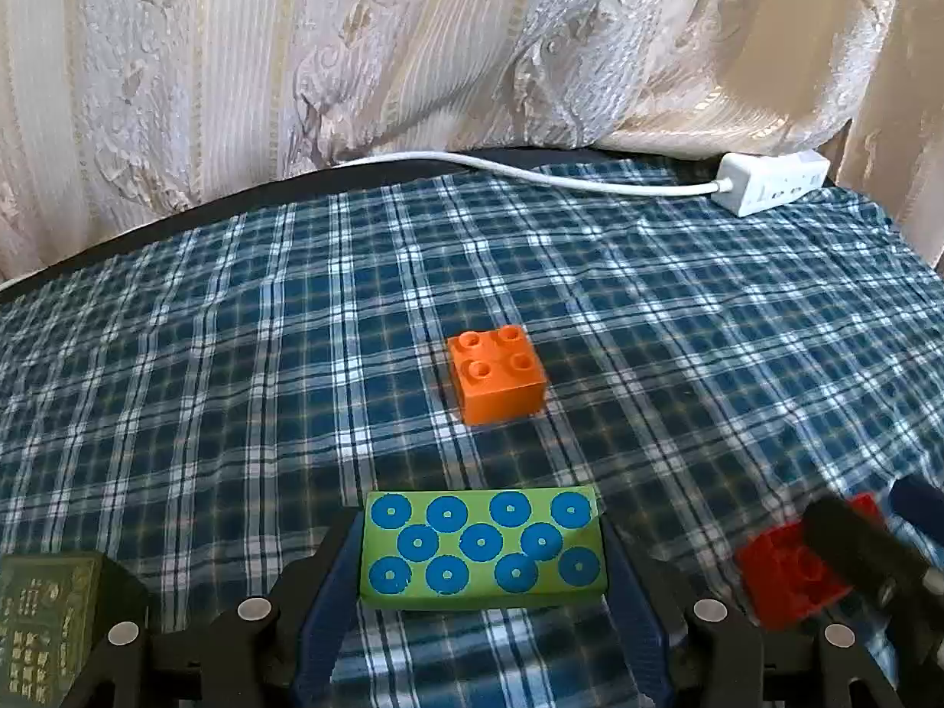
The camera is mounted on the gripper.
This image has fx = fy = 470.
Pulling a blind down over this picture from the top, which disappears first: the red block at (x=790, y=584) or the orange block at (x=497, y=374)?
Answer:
the orange block
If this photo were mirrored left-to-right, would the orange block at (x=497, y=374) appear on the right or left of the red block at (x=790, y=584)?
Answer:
right
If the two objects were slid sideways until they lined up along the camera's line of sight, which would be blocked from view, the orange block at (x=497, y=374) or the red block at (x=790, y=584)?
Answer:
the orange block
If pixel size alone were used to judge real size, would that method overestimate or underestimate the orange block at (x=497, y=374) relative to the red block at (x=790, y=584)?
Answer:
underestimate
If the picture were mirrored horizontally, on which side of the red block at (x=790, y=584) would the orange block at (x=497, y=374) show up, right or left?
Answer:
right
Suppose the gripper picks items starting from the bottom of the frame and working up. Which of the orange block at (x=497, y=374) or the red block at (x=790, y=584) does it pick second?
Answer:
the orange block
